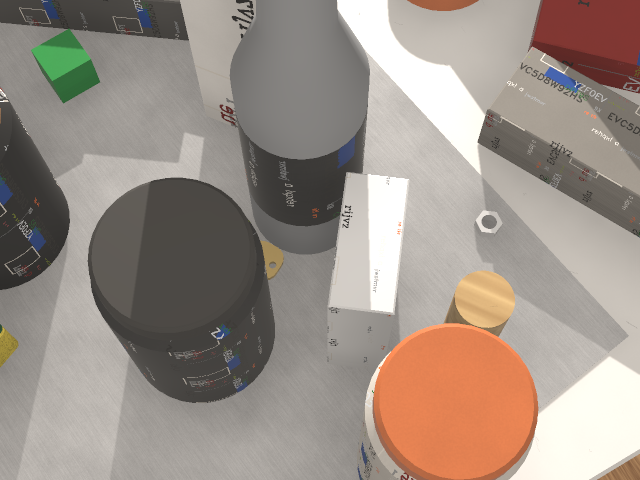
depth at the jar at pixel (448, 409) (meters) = 0.368
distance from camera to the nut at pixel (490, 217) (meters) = 0.542
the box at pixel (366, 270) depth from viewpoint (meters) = 0.431
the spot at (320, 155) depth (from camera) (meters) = 0.431
